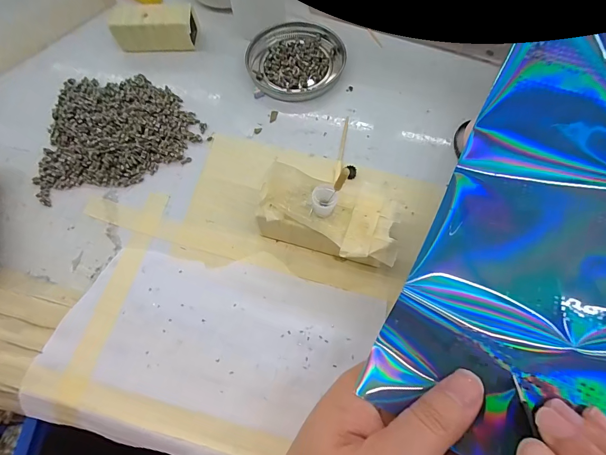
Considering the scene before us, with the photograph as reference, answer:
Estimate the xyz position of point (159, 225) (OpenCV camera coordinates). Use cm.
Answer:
(-9.7, -0.2, 23.9)

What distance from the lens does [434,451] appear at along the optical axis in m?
0.137

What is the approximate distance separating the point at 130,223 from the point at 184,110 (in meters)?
0.098

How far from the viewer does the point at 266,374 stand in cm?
20.0

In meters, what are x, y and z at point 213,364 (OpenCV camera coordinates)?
(-0.052, 0.079, 0.204)

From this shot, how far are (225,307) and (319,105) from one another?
0.551 feet

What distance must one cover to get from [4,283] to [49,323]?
0.141 ft

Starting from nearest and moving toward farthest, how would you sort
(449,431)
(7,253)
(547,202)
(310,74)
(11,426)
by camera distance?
(449,431) < (547,202) < (7,253) < (310,74) < (11,426)

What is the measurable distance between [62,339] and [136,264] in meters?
0.058

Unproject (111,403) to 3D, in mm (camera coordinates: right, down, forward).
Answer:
(-107, 98, 198)

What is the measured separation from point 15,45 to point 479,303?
445 millimetres

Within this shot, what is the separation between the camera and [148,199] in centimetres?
24.6

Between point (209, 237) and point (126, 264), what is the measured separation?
5.5 centimetres

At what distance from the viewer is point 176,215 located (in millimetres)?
243

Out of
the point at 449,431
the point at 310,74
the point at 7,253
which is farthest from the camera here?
the point at 310,74

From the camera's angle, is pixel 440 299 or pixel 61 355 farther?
pixel 61 355

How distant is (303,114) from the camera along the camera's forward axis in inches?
10.80

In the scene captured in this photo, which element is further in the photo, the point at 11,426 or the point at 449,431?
the point at 11,426

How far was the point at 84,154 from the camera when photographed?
250 mm

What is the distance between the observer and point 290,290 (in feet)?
0.722

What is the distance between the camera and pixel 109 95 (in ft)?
0.911

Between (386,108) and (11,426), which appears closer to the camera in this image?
(386,108)

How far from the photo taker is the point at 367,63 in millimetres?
286
